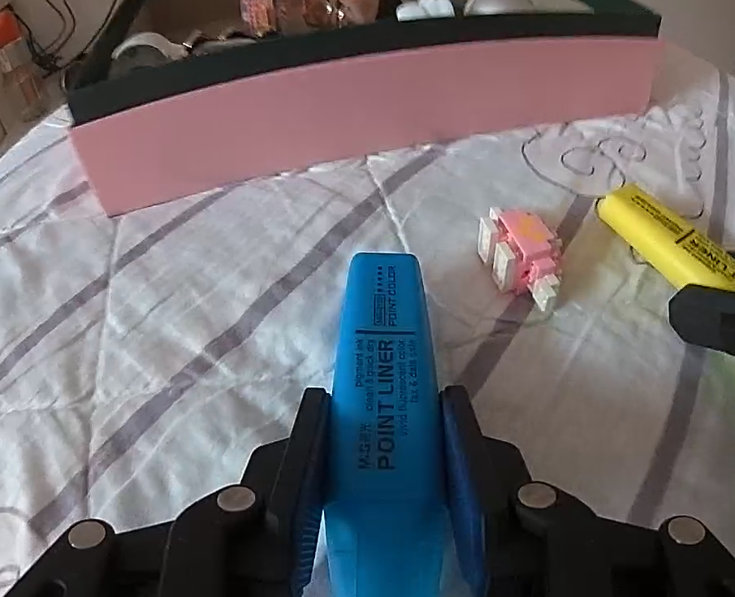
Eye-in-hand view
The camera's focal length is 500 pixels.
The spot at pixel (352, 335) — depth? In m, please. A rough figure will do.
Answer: The spot at pixel (352, 335) sits 0.12 m from the camera.
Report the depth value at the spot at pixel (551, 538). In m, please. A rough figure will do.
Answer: In this image, the depth of the spot at pixel (551, 538) is roughly 0.06 m.
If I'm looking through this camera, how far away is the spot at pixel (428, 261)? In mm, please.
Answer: From the lens, the spot at pixel (428, 261) is about 165 mm away.
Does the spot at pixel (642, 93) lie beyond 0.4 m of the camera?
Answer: no
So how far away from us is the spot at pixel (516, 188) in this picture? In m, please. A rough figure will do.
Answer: The spot at pixel (516, 188) has a depth from the camera of 0.19 m.
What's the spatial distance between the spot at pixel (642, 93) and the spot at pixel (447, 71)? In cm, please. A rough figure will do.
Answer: The distance from the spot at pixel (642, 93) to the spot at pixel (447, 71) is 12 cm.
